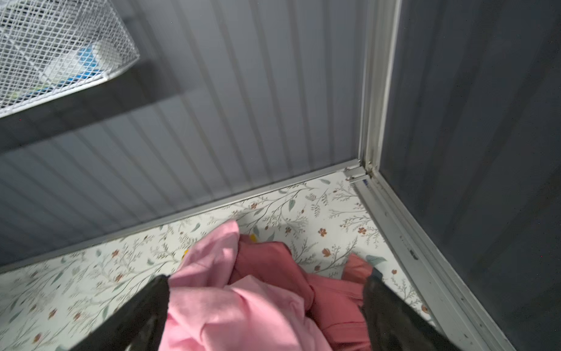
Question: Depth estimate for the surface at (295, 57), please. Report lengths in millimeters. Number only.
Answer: 371

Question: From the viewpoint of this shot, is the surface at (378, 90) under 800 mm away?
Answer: yes

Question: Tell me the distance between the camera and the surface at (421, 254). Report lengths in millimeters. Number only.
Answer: 382

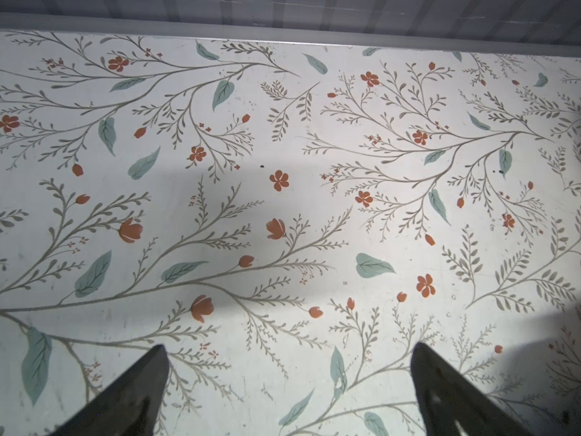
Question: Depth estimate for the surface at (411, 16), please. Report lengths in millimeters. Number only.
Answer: 290

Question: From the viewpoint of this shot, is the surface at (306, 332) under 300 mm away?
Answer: yes

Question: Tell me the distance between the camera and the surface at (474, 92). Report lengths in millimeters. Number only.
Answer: 268

